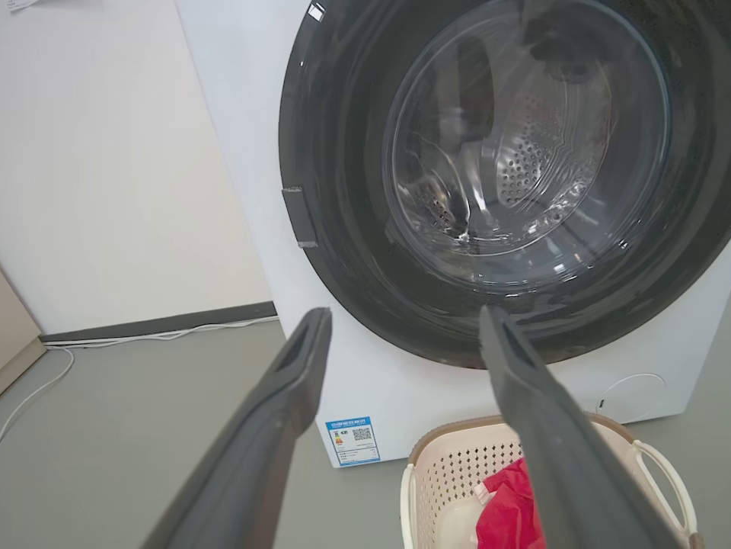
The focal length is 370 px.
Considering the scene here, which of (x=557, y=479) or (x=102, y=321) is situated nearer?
(x=557, y=479)

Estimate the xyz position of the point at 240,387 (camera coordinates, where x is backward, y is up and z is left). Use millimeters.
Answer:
(-896, -263, 289)

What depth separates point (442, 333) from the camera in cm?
44.5

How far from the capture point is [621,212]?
0.41m

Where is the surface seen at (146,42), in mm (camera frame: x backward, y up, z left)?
(-837, 484, 454)

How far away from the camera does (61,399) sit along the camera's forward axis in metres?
0.99

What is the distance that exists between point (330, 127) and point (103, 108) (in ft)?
2.77

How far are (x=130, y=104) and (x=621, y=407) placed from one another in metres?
1.18

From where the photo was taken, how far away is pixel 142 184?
1.00m

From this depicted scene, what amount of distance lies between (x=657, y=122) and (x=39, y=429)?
1.29m

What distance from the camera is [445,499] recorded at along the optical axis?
20.72 inches

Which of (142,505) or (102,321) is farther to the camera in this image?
(102,321)

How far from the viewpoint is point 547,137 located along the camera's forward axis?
406 mm

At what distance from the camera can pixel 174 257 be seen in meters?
1.10

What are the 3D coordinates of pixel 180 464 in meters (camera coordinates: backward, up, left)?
(-0.724, -0.358, 0.346)

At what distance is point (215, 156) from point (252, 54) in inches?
25.57

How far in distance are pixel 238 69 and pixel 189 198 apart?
73.7 centimetres

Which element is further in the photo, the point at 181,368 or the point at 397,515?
the point at 181,368

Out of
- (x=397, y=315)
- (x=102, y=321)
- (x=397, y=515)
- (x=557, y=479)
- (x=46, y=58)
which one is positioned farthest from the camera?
(x=102, y=321)

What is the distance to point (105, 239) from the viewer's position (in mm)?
1080

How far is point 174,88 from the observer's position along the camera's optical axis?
87.5 centimetres

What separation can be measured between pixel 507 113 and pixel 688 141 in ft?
0.62

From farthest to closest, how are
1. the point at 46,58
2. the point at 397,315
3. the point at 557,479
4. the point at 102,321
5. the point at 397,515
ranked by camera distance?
the point at 102,321, the point at 46,58, the point at 397,515, the point at 397,315, the point at 557,479
